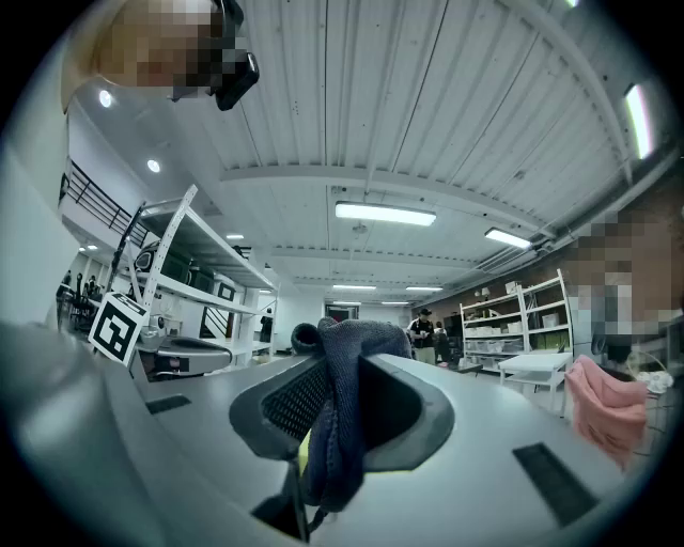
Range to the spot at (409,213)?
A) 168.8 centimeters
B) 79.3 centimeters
A
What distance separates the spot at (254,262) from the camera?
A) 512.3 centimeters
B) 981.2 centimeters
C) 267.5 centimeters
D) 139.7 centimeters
C
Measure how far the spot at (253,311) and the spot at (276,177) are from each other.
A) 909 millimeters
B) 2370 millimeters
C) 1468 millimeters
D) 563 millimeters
C
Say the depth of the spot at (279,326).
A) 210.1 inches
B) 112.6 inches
A
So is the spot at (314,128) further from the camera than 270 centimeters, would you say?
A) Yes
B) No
B
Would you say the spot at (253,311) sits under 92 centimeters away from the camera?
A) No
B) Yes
A
